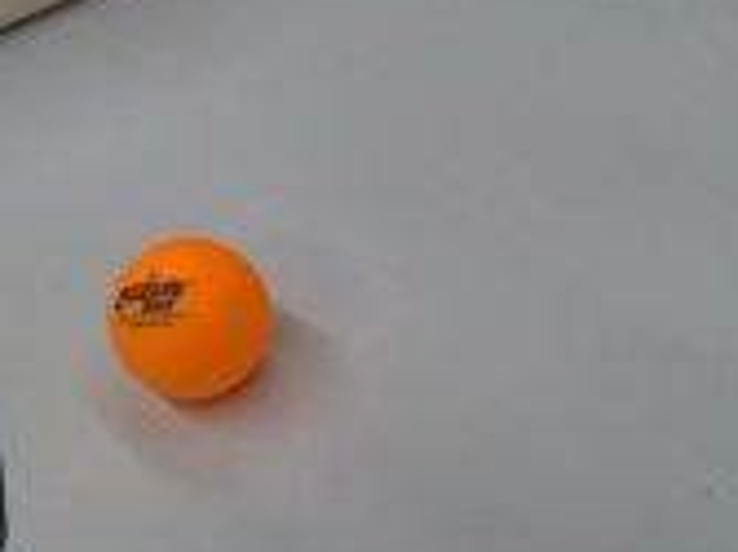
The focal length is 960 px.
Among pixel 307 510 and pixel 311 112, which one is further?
pixel 311 112

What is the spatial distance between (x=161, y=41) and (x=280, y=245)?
0.492ft

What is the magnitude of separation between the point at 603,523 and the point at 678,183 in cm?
12.8

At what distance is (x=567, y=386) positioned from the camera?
0.783 ft

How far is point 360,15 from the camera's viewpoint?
0.40 metres

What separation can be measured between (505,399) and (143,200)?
0.14 metres

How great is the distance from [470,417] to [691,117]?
5.88 inches

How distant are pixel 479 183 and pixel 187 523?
0.14 m

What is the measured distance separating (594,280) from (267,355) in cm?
9.2

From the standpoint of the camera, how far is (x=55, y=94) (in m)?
0.37

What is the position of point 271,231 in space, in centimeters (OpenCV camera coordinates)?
(-3.0, -1.4, 29.6)

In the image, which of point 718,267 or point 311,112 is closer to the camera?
point 718,267

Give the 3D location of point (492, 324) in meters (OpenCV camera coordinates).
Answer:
(0.033, 0.013, 0.257)

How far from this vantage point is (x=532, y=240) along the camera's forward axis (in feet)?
0.92

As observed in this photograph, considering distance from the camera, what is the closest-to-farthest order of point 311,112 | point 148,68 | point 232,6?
point 311,112 → point 148,68 → point 232,6

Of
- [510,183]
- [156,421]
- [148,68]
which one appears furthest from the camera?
[148,68]

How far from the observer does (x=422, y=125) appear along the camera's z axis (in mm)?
332

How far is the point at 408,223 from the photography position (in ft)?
0.96

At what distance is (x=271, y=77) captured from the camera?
1.204 ft

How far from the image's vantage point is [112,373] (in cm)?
25.6

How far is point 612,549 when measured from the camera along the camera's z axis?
0.20 meters

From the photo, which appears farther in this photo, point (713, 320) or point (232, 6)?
point (232, 6)

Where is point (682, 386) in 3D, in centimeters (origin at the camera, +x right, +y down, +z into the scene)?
(7.7, 2.7, 23.5)
